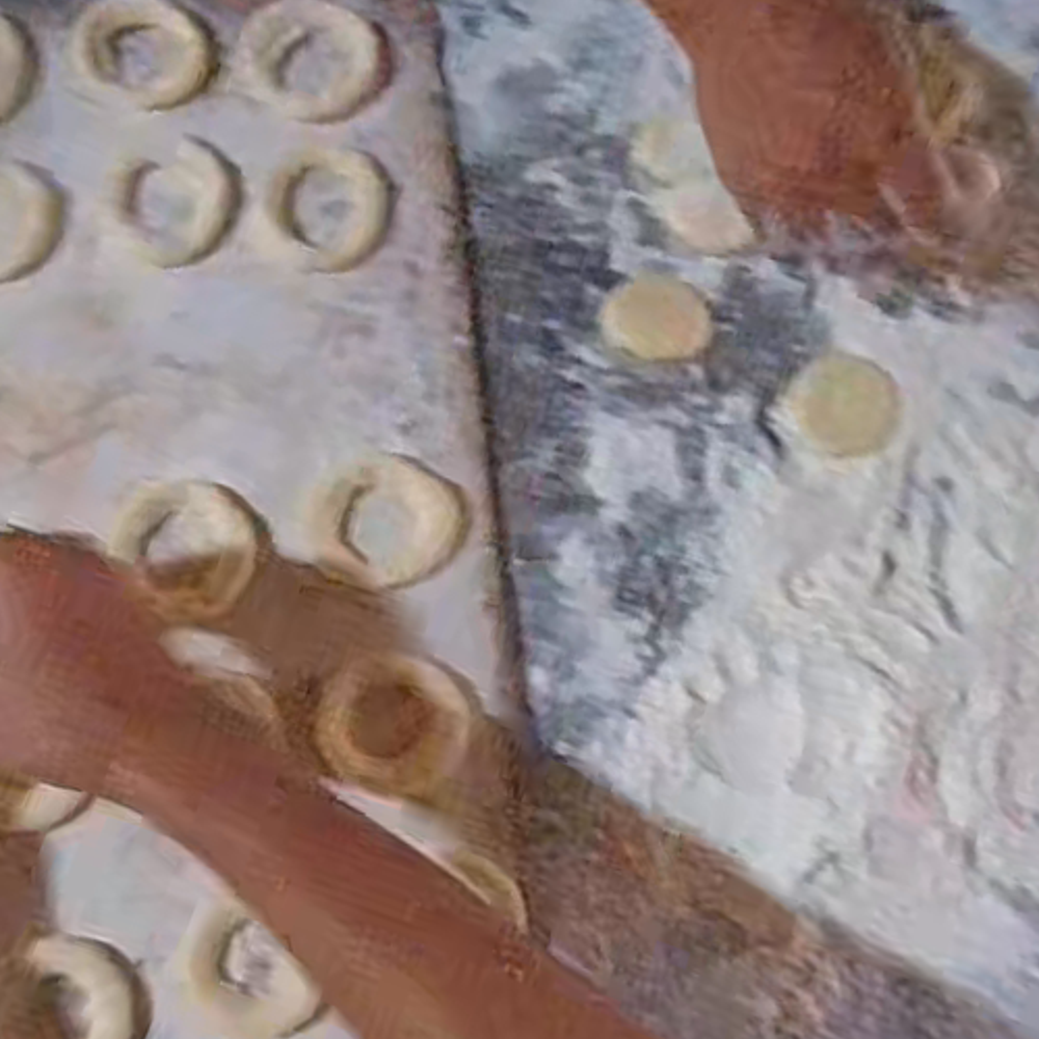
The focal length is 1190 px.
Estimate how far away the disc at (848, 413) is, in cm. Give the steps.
Endpoints: (780, 407), (902, 407)
Real size ≈ 5.6 cm
Size in the image = 902 - 780 = 122 px
Depth = focal length * real size / size in the image = 1190 * 5.6 / 122 = 54.6 cm
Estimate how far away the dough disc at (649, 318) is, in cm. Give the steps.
Endpoints: (598, 318), (712, 318)
Real size ≈ 5.3 cm
Size in the image = 712 - 598 = 114 px
Depth = focal length * real size / size in the image = 1190 * 5.3 / 114 = 55.3 cm
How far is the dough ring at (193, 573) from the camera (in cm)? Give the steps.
Endpoints: (109, 552), (266, 552)
Real size ≈ 6.8 cm
Size in the image = 266 - 109 = 157 px
Depth = focal length * real size / size in the image = 1190 * 6.8 / 157 = 51.5 cm
